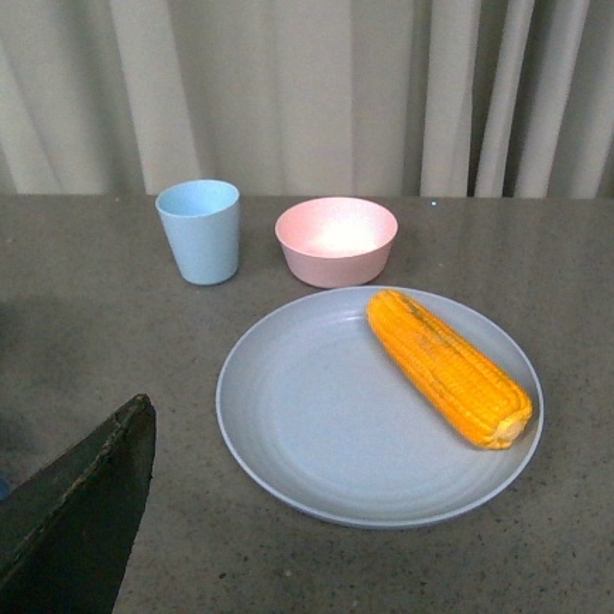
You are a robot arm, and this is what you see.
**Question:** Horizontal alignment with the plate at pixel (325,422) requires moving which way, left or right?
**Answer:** Left.

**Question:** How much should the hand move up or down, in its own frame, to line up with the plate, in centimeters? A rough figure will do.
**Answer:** Down by 21 centimetres.

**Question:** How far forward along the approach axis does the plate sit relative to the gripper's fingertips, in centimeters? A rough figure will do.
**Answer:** ~22 centimetres.

